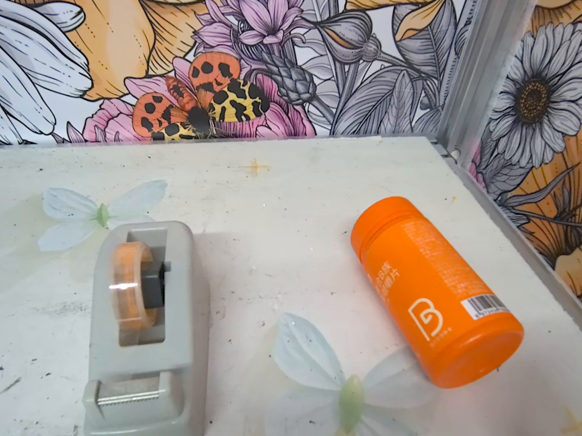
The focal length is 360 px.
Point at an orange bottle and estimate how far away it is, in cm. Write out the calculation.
Pixel: (437, 291)
Opposite edges: (395, 321), (464, 260)
Span in the image = √((464 - 395)² + (321 - 260)²) = 92 px
Real span ≈ 5.0 cm
Distance = focal length · real span / span in the image = 360 · 5.0 / 92 = 19.6 cm
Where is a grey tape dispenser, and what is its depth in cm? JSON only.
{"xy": [144, 341], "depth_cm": 18.5}
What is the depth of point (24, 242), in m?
0.279
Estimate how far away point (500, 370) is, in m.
0.220
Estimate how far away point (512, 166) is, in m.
0.394
